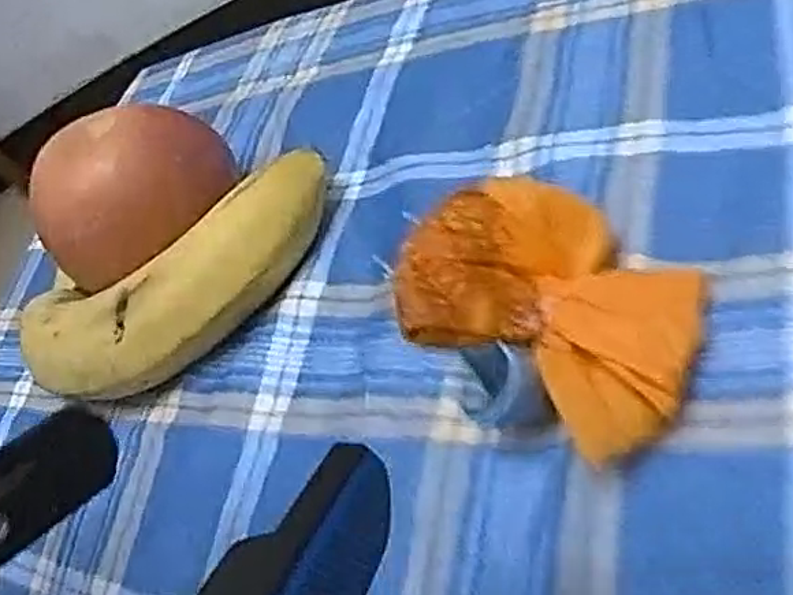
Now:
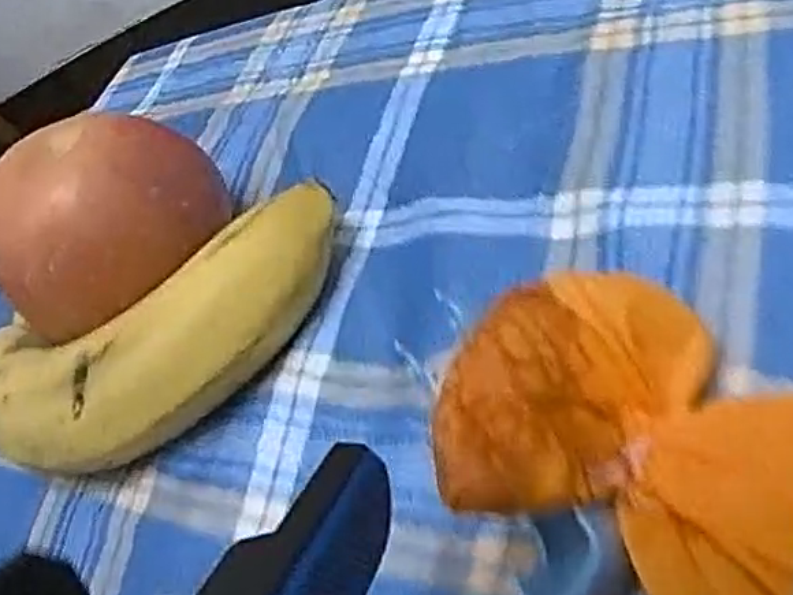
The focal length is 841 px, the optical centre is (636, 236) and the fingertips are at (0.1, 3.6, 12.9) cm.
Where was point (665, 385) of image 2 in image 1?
[571, 255]
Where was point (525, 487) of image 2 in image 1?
[460, 321]
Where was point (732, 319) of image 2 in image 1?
[632, 221]
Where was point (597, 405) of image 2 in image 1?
[516, 268]
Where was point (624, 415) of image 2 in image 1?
[537, 277]
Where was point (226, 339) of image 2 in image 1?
[240, 270]
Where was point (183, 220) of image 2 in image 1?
[202, 184]
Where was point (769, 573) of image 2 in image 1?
[651, 391]
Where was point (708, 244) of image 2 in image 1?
[616, 169]
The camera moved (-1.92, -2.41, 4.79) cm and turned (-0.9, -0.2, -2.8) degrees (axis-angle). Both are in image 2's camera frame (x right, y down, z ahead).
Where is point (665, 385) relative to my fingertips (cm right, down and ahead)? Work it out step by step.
Match in image 1: (571, 255)
Lens distortion: small
Without the rotation = (571, 255) rotated by (0.9, 0.2, 2.8) degrees = (573, 239)
Disparity in y = 239 - 385 = -146 px
Pixels from centre = 239 - 236 = 3 px
Depth = (focal length * move down - pixels from centre * move ahead) / disparity = (841 * (-2.41) - 3 * 4.79) / (-146) = (-2026.81 - 14.37) / (-146) = -2041.18 / (-146) = 14.0 cm
Right of the camera = (x - centre x) * depth / focal length = (665 - 636) * 14.0 / 841 = 0.5 cm
Down from the camera = (y - centre y) * depth / focal length = (385 - 236) * 14.0 / 841 = 2.5 cm
From the fingertips = (right, down, depth) - fingertips = (0.5, 2.5, 14.0) - (0.1, 3.6, 12.9) = (0.4, -1.1, 1.1) cm
Is that point where the fingertips would close? maybe
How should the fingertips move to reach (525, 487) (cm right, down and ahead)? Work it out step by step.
Match in image 1: (460, 321)
Lens distortion: small
Without the rotation = (460, 321) rotated by (0.9, 0.2, 2.8) degrees = (460, 299)
Disparity in y = 299 - 487 = -188 px
Pixels from centre = 299 - 236 = 63 px
Depth = (focal length * move down - pixels from centre * move ahead) / disparity = (841 * (-2.41) - 63 * 4.79) / (-188) = (-2026.81 - 301.77) / (-188) = -2328.58 / (-188) = 12.4 cm
Right of the camera = (x - centre x) * depth / focal length = (525 - 636) * 12.4 / 841 = -1.6 cm
Down from the camera = (y - centre y) * depth / focal length = (487 - 236) * 12.4 / 841 = 3.7 cm
From the fingertips = (right, down, depth) - fingertips = (-1.6, 3.7, 12.4) - (0.1, 3.6, 12.9) = (-1.7, 0.1, -0.5) cm
Is that point where the fingertips would close? yes
